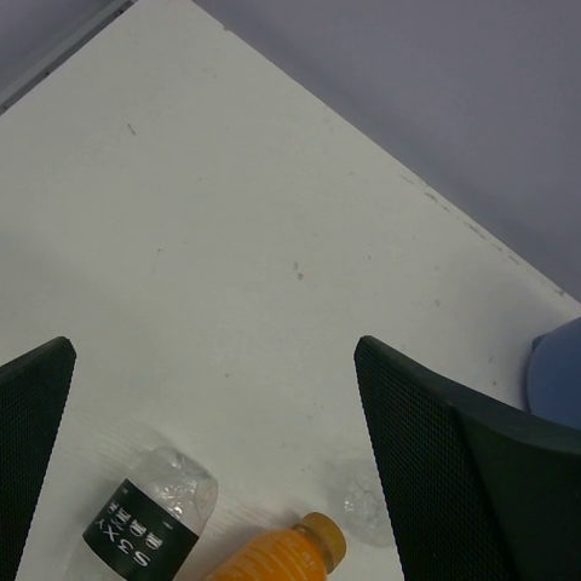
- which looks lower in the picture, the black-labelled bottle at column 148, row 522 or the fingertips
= the black-labelled bottle at column 148, row 522
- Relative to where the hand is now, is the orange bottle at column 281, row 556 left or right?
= right
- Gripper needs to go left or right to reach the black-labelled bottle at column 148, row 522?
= left
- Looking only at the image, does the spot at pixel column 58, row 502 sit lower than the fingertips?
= yes
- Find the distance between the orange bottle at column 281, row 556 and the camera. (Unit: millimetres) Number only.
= 315
